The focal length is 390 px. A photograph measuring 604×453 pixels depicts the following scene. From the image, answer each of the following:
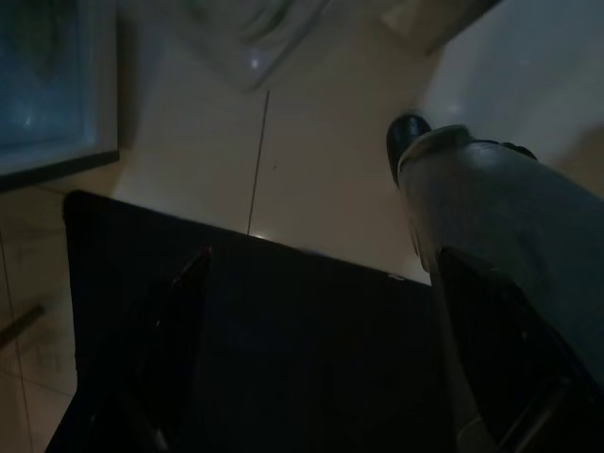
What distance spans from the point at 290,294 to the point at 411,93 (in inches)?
15.45

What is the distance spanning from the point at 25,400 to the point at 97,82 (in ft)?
2.904

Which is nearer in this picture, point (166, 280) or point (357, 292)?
point (166, 280)

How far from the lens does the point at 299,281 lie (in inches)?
27.11

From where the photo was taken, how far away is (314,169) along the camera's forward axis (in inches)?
24.75

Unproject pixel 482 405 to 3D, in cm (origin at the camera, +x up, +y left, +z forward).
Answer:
(-4.0, -3.9, 8.4)

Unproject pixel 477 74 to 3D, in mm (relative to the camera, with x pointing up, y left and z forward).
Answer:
(209, -237, 528)

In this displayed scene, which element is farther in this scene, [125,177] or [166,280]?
[125,177]

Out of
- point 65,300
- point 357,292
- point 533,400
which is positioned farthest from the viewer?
point 65,300

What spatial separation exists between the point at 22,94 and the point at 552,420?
0.601m

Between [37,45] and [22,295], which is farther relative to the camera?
[22,295]

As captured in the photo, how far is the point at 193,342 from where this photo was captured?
0.306ft

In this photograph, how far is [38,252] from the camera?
0.842 meters

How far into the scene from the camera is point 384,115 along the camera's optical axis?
572 millimetres

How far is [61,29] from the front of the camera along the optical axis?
48.8cm

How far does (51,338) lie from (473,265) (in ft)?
3.463

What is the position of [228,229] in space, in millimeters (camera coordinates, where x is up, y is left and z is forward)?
(-8, 138, 696)

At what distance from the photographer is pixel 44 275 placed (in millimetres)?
853

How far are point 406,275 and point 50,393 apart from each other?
920 mm

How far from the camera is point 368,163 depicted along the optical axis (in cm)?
60.4

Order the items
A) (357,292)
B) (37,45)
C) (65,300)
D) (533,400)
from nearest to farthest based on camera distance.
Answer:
(533,400) < (37,45) < (357,292) < (65,300)

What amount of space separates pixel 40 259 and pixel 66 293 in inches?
3.71

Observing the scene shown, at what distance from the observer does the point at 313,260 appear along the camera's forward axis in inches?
26.47
